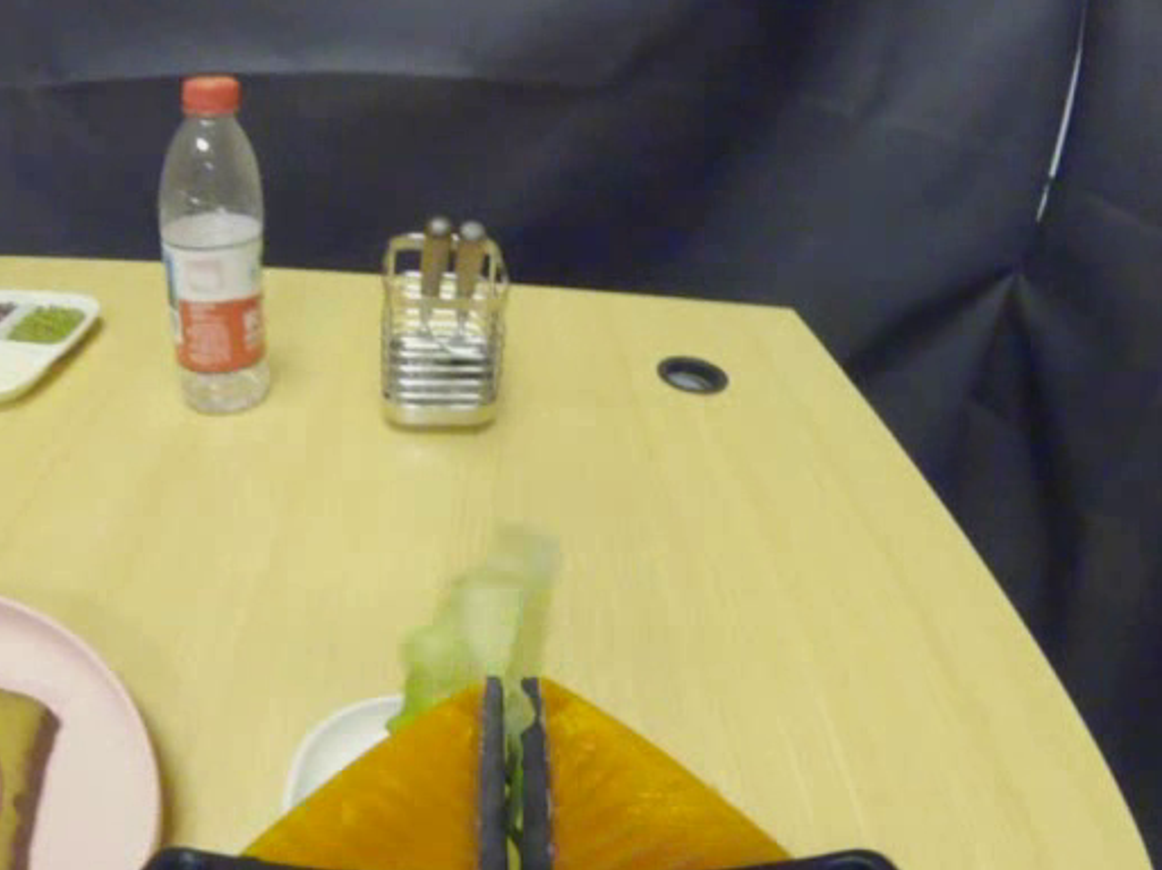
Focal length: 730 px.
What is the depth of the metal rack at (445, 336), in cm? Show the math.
True span ~ 7.6 cm
Opposite edges: (384, 322), (504, 327)
Apparent span = sqrt((504 - 384)**2 + (327 - 322)**2) = 120 px
Depth = focal length * true span / apparent span = 730 * 7.6 / 120 = 46.2 cm
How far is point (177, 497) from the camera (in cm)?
37.4
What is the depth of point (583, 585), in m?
0.359
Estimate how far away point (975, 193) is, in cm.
73.9
